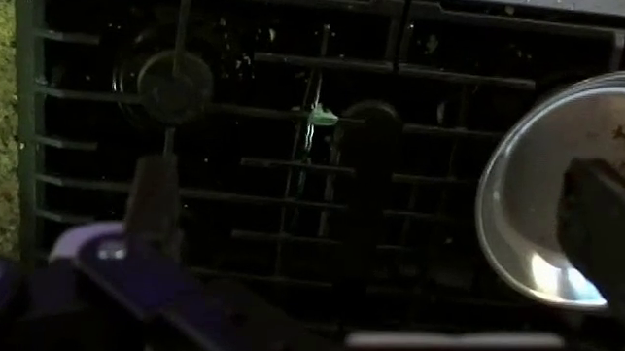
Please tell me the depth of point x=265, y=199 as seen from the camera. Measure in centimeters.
About 76.7 cm
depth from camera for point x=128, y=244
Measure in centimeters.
About 11.3 cm
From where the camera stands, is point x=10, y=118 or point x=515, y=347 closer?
Point x=515, y=347
